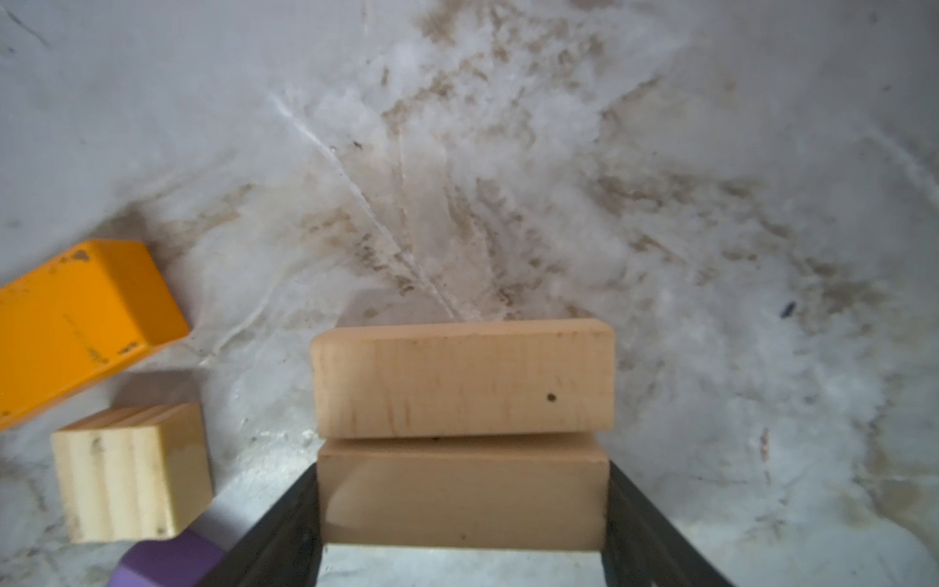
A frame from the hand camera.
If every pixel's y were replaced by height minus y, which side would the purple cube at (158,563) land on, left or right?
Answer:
Left.
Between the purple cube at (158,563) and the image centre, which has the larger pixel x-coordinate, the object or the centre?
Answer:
The centre.
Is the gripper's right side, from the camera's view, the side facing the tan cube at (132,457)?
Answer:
No.
